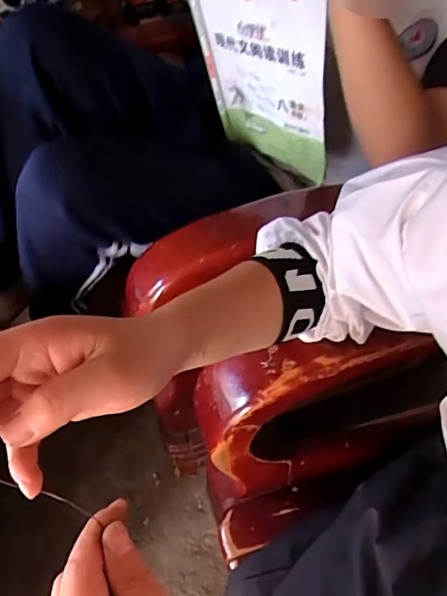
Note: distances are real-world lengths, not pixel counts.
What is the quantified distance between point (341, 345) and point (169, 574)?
0.614 m

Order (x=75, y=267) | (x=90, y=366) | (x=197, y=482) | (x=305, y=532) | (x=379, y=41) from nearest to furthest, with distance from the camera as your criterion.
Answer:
(x=90, y=366) < (x=379, y=41) < (x=305, y=532) < (x=75, y=267) < (x=197, y=482)

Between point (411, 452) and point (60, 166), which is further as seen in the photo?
point (60, 166)

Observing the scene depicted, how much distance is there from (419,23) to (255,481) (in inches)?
24.97

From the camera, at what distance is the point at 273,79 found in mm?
644

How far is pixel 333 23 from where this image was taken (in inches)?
21.62

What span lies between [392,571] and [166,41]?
0.919m

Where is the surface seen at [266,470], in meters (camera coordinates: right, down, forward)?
(0.051, 0.209, 0.562)

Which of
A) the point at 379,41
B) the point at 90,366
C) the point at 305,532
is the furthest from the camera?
the point at 305,532

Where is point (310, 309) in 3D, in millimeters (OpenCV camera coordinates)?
(71, 10, 389)

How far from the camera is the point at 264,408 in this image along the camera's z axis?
1.460ft

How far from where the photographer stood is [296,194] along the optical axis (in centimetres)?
58.7

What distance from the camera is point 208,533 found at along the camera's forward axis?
2.820ft

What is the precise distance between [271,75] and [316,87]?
7.2 centimetres

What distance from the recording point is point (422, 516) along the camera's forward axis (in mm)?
425

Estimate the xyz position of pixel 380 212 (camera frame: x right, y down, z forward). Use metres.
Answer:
(0.107, -0.058, 0.327)

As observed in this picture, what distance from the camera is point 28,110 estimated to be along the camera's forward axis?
683 millimetres

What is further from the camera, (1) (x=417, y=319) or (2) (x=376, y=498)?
(2) (x=376, y=498)

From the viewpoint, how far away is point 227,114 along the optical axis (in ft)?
2.555

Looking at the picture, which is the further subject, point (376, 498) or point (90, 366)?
point (376, 498)

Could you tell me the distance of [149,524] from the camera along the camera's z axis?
33.96 inches

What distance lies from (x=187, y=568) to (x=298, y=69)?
0.813 meters

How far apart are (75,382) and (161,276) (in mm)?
337
